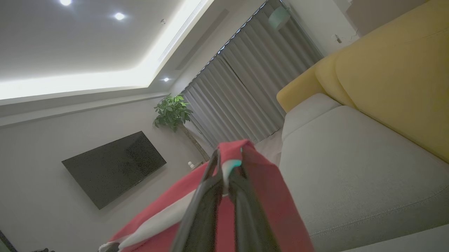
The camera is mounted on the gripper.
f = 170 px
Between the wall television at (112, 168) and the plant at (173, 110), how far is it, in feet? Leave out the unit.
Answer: 5.0
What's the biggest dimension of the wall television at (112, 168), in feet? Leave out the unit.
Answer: 3.9
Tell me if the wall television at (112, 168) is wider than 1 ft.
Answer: yes
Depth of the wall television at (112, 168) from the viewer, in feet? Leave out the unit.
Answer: 7.7
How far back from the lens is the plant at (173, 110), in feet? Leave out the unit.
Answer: 11.2
